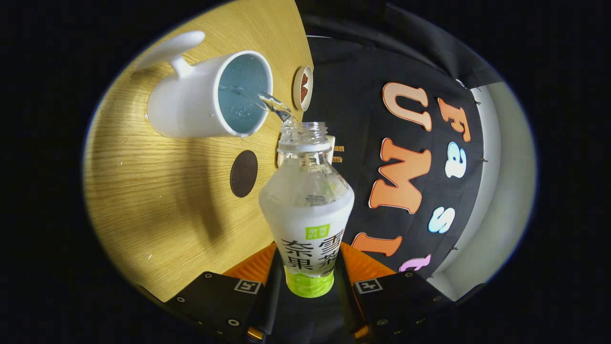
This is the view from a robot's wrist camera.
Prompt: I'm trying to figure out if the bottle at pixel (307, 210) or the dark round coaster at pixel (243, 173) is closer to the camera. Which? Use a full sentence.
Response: Between the bottle at pixel (307, 210) and the dark round coaster at pixel (243, 173), the one more in the foreground is the bottle.

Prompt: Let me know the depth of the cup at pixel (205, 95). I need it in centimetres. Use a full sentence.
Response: The camera is separated from the cup at pixel (205, 95) by 5.3cm.

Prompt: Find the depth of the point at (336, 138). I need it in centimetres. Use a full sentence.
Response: The distance from the camera to the point at (336, 138) is 66.5cm.

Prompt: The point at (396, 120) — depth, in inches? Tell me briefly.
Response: The camera is separated from the point at (396, 120) by 25.1in.

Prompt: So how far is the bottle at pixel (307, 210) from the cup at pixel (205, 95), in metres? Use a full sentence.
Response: Going straight from the bottle at pixel (307, 210) to the cup at pixel (205, 95) covers 0.084m.

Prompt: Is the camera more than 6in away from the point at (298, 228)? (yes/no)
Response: No.

